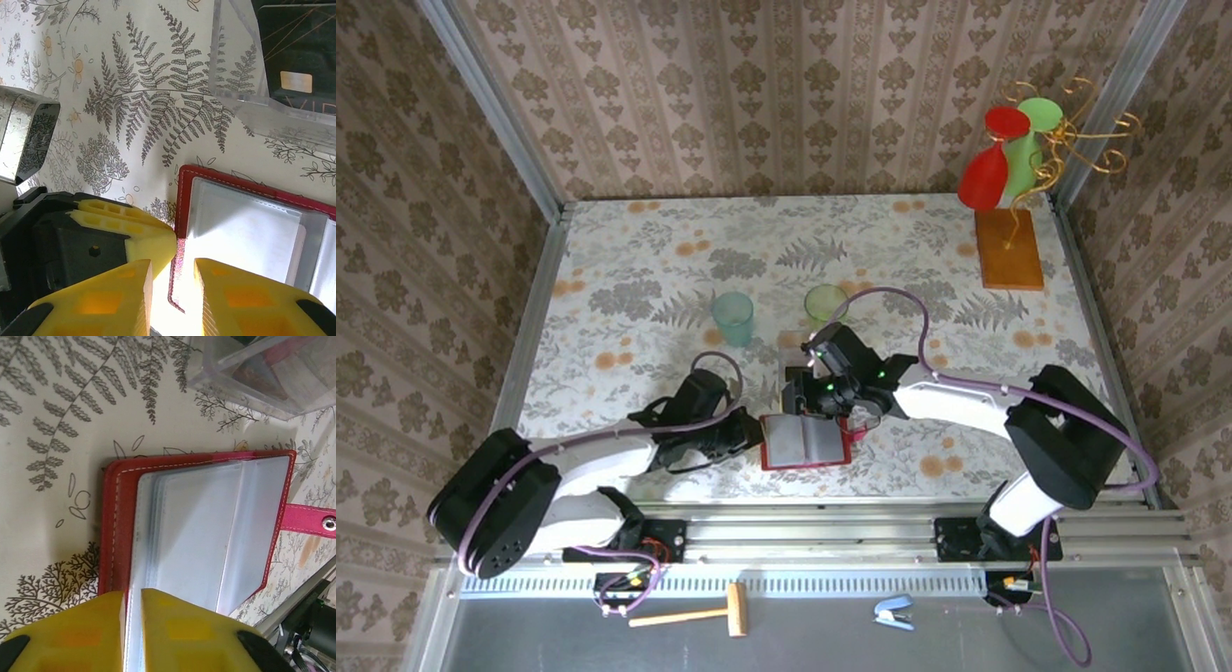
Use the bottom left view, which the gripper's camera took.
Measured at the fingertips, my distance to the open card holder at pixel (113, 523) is 2.9 centimetres.
